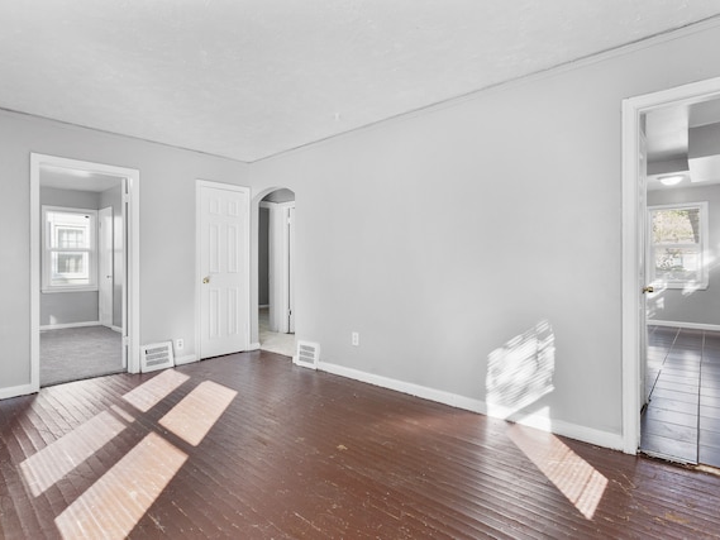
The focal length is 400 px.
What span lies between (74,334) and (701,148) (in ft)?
29.2

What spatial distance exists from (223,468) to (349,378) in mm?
1968

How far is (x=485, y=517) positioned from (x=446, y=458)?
58cm

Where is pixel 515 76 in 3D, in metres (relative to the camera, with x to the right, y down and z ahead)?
(1.14, -1.43, 2.99)

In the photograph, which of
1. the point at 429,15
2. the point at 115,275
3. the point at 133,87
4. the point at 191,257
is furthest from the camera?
the point at 115,275

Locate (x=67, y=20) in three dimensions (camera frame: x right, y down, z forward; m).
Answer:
(-1.62, -1.38, 2.15)

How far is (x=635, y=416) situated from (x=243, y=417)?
2718mm

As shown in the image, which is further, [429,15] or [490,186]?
[490,186]

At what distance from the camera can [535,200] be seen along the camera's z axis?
9.80 feet

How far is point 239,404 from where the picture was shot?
3401mm

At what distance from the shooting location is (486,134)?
3221 millimetres

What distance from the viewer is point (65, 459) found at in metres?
2.41

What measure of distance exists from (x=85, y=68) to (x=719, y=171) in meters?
7.32

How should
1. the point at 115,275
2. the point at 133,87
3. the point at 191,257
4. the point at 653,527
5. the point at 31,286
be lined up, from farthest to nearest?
1. the point at 115,275
2. the point at 191,257
3. the point at 31,286
4. the point at 133,87
5. the point at 653,527

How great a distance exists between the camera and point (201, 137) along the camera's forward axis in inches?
167

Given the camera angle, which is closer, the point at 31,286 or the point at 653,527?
the point at 653,527

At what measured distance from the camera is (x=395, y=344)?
12.6 feet

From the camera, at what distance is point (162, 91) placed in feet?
10.1

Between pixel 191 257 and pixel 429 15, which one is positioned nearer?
pixel 429 15

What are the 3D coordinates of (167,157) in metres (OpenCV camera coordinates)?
(-2.23, -1.31, 4.55)

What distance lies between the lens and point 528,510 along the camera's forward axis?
1995 mm

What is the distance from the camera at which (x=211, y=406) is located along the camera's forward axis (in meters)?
3.33

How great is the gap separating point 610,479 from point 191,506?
7.43 feet
